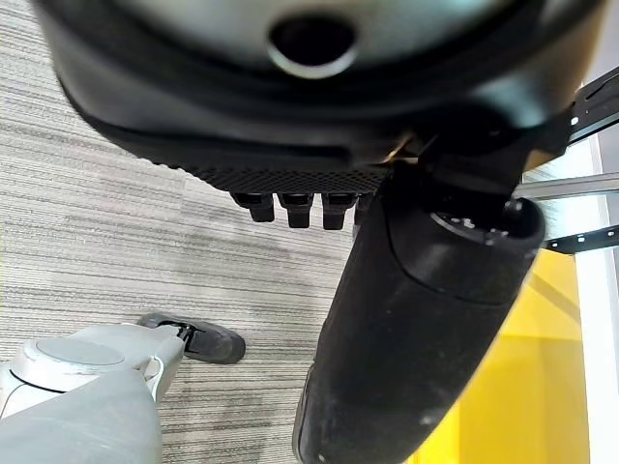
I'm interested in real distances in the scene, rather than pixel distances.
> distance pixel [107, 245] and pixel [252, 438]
Approx. 17.6 inches
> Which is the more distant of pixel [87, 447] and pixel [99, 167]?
Pixel [99, 167]
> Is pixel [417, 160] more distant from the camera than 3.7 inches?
No
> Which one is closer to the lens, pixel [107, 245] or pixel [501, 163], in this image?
Pixel [501, 163]
